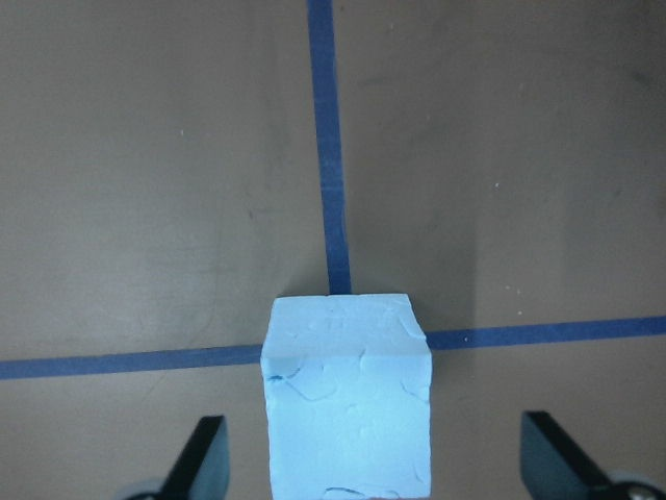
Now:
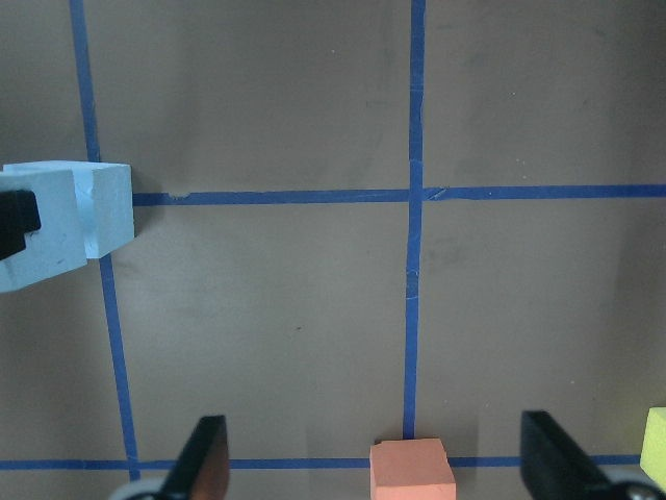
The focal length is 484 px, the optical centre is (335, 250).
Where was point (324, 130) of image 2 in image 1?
[184, 259]
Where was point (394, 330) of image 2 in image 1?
out of view
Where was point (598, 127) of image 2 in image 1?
[639, 230]
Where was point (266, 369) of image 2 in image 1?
out of view
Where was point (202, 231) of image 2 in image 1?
[14, 416]
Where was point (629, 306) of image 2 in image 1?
out of view
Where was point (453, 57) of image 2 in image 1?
[389, 131]
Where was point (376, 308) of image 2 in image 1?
out of view
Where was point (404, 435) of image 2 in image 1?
out of view
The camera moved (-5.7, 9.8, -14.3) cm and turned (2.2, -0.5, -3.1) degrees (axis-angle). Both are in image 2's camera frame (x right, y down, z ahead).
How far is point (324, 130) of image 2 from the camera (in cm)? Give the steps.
Same point in image 1: (184, 259)
Lens distortion: small
With the camera's turn undone = (184, 259) rotated by (-2.2, 0.5, 3.1) degrees = (188, 269)
Parallax in y = 269 − 130 = 139 px
Pixels from centre = 269 − 250 = 19 px
Depth = (focal length × move down − pixels from centre × move ahead) ÷ parallax = (484 × 9.8 − 19 × (-14.3)) ÷ 139 = (4743.2 − (-271.7)) ÷ 139 = 5014.9 ÷ 139 = 36.1 cm
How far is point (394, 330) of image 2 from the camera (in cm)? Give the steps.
Same point in image 1: out of view, so can't triangulate
Depth by eye ≈ 39.8 cm
